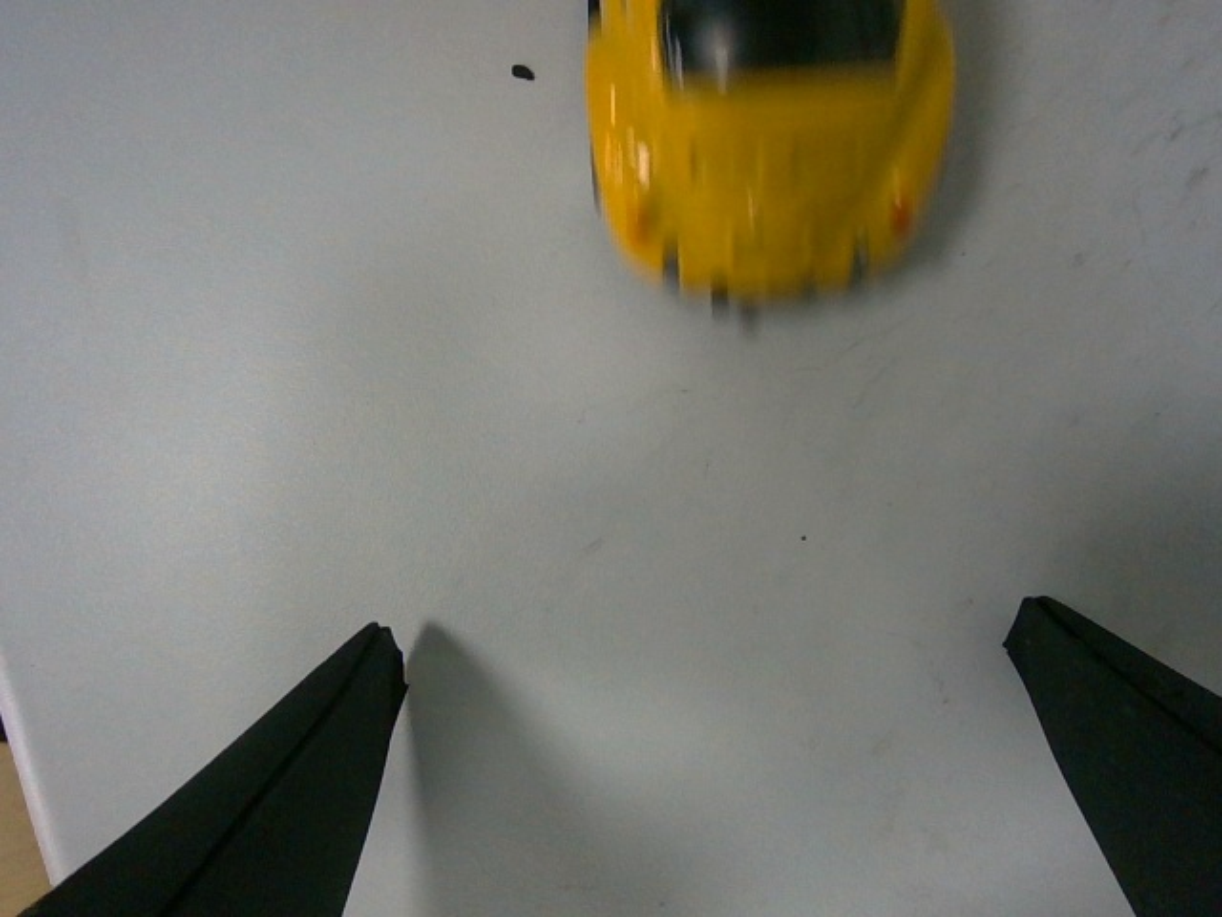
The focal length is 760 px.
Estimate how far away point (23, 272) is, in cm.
11.2
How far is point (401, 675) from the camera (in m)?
0.104
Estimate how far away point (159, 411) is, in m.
0.110
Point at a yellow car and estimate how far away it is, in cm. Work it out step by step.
Position in the image: (770, 132)
Edge pixels: (592, 150), (942, 150)
Apparent size = 942 - 592 = 350 px
Actual size ≈ 4.3 cm
Distance = focal length * actual size / apparent size = 760 * 4.3 / 350 = 9.3 cm
